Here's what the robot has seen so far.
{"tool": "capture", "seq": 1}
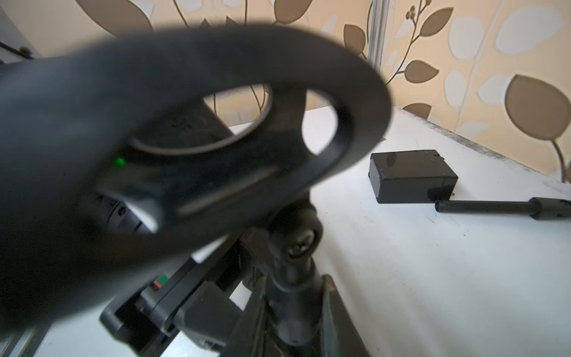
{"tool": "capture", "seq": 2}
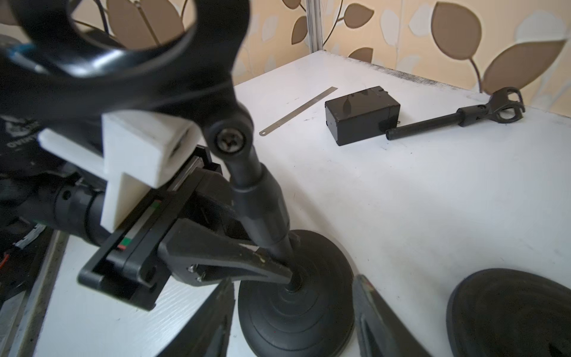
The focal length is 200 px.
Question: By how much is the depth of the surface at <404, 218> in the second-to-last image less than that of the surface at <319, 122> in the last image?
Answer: 4.5 inches

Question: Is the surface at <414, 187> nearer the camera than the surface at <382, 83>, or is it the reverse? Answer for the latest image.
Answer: the surface at <414, 187>

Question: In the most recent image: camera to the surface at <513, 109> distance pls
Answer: 11.7 inches

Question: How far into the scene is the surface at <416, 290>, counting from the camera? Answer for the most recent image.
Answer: 7.2 inches

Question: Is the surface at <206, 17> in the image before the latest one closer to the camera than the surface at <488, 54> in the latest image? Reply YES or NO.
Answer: NO

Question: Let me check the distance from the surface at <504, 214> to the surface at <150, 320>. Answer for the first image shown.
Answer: 15.7 inches

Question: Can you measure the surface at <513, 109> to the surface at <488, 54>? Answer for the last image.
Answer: 4.6 inches

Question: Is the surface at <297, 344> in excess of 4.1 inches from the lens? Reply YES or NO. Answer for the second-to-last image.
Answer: NO

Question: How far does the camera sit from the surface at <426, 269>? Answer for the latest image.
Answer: 7.5 inches

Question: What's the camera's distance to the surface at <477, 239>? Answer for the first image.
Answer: 9.6 inches

